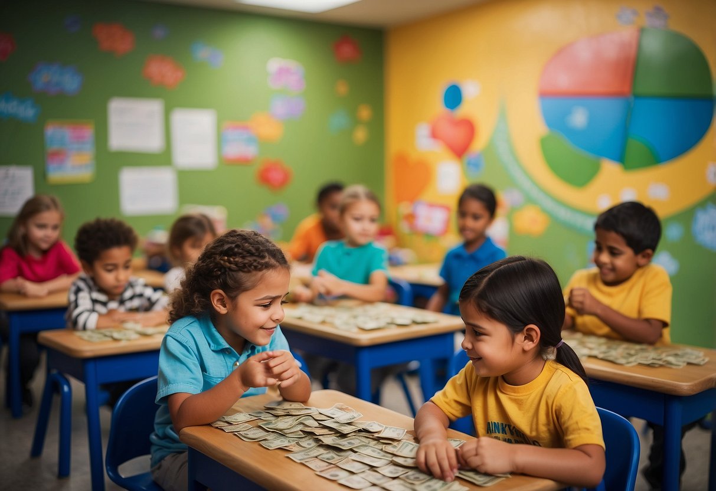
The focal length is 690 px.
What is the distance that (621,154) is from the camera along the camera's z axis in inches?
169

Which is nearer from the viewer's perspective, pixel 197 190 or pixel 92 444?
pixel 92 444

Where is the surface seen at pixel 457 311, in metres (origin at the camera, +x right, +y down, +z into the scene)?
(0.51, 0.34, 3.49)

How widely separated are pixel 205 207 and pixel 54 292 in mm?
1764

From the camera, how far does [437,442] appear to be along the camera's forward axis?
4.28 feet

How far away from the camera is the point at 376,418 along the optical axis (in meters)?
1.58

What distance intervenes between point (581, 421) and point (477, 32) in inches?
172

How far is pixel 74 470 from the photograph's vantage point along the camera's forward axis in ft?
9.39

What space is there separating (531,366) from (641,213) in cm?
128

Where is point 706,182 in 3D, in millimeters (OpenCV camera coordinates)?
(1983, -361, 3906)

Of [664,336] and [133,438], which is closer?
[133,438]

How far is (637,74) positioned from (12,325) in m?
3.78

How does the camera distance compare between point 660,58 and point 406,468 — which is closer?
point 406,468

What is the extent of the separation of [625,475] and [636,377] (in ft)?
1.76

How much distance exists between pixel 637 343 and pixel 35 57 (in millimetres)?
4184

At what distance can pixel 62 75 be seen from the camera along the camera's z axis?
4.73 m

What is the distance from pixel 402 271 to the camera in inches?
193

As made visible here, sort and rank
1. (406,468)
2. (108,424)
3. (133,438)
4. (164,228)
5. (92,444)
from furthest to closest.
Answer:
(164,228) → (108,424) → (92,444) → (133,438) → (406,468)

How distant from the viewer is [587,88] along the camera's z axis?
4.45m

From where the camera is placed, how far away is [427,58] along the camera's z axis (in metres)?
5.67

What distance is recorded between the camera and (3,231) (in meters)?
4.62

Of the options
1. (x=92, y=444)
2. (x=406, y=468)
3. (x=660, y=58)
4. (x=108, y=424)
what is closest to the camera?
(x=406, y=468)

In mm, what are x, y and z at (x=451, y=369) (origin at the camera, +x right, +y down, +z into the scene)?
(279, 367, 2037)
